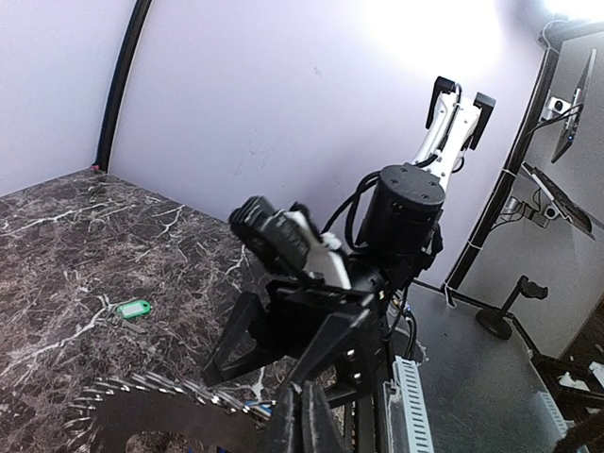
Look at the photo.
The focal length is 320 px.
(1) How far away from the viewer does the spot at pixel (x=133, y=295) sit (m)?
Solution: Around 0.407 meters
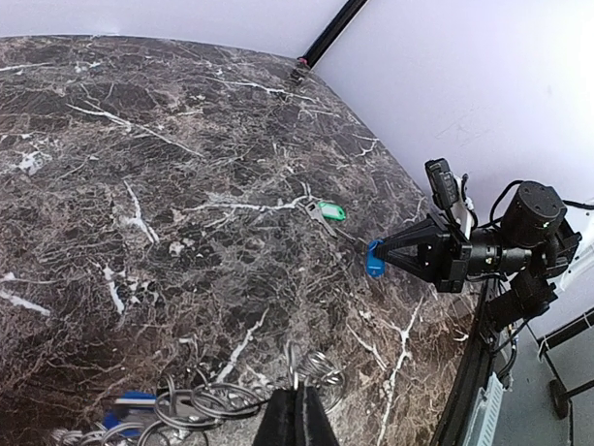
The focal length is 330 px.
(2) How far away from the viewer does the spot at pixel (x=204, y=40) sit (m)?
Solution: Around 0.586 meters
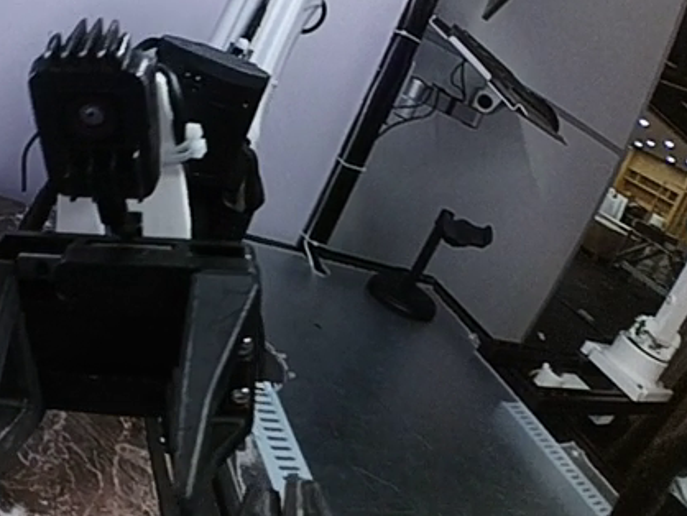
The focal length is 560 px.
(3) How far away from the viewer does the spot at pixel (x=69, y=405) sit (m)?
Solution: Around 0.197 meters
